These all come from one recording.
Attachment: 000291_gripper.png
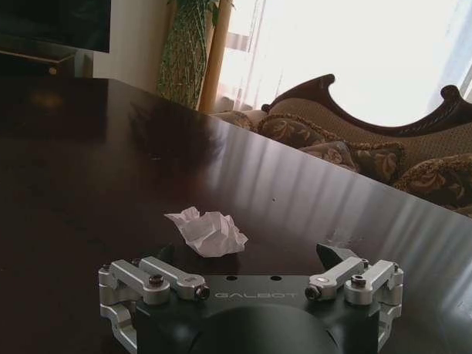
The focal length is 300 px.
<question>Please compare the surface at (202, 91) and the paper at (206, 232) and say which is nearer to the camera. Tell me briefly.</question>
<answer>Closer: the paper at (206, 232)</answer>
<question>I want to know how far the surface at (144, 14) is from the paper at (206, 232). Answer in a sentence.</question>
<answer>It comes to 2775 millimetres.</answer>
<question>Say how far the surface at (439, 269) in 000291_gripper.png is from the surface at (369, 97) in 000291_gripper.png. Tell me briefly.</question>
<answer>Straight line: 2050 millimetres.</answer>
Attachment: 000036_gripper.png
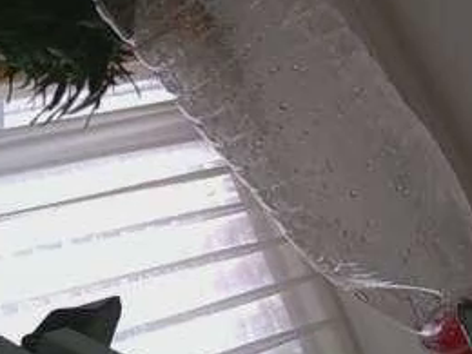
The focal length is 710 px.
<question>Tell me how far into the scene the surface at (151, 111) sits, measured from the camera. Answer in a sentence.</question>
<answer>The depth is 3196 millimetres.</answer>
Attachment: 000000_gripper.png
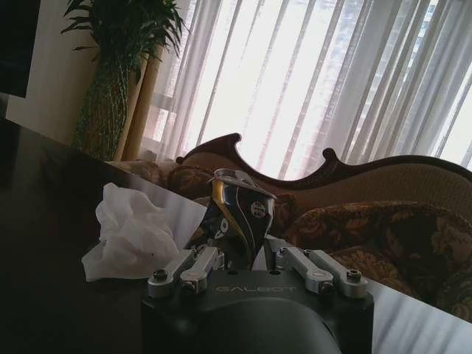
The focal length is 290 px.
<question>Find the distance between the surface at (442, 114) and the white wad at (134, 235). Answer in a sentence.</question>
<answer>The distance is about 2235 millimetres.</answer>
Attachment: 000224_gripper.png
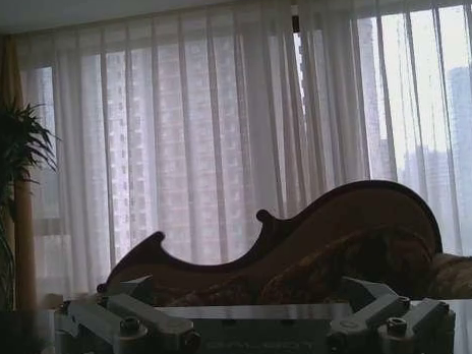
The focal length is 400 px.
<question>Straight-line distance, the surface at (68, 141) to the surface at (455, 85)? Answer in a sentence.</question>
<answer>They're about 2562 millimetres apart.</answer>
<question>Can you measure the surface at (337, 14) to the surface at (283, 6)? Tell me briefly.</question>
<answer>About 353 millimetres apart.</answer>
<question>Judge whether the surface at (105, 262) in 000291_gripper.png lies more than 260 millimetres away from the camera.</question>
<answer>No</answer>
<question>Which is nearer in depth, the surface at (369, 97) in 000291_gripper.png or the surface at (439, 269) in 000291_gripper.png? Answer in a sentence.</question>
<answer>Pretty sure it's the surface at (439, 269) in 000291_gripper.png.</answer>
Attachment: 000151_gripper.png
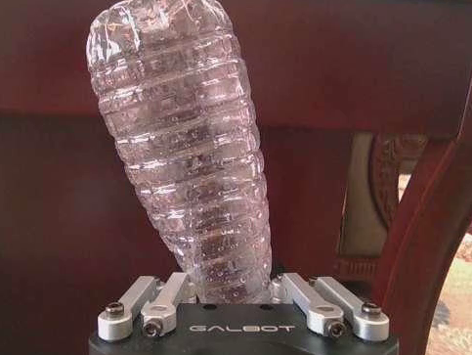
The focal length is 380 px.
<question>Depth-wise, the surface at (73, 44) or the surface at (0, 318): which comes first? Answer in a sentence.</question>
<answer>The surface at (73, 44) is closer to the camera.</answer>
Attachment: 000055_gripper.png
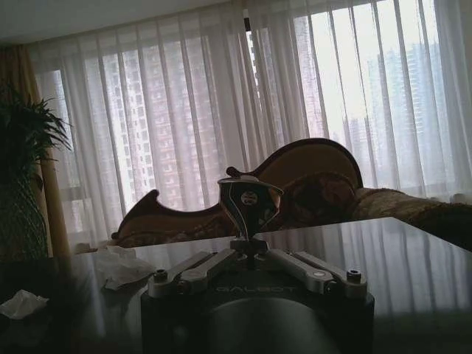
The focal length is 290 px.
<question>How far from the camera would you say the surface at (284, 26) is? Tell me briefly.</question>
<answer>Somewhere near 2435 millimetres.</answer>
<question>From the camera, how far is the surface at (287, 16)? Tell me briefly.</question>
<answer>2428 millimetres or so.</answer>
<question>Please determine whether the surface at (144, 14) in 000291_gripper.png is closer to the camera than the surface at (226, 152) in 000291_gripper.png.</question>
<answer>No</answer>
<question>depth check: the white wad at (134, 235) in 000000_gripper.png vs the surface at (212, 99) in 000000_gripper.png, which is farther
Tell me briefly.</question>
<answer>Looks like the surface at (212, 99) in 000000_gripper.png.</answer>
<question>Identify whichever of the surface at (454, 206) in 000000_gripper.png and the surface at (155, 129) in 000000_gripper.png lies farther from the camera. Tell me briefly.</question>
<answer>Farther: the surface at (155, 129) in 000000_gripper.png</answer>
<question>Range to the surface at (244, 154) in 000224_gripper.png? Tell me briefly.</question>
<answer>Estimated at 2612 millimetres.</answer>
